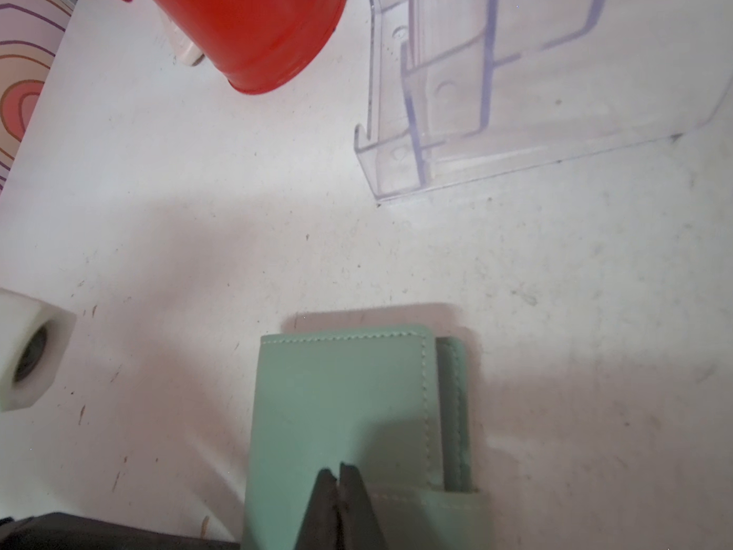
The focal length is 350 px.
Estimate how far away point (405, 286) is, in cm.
13.2
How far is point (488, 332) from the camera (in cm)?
11.3
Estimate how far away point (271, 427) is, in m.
0.128
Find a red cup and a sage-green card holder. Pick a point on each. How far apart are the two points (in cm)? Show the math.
Red cup: pixel (260, 19), depth ≈ 17.4 cm
Sage-green card holder: pixel (359, 394), depth ≈ 11.3 cm
Gap in the image plane ≈ 16.2 cm
Depth gap = 17.4 - 11.3 = 6.1 cm
Total distance = √(gap in the image plane² + depth gap²) = √(16.2² + 6.1²) = 17.3 cm
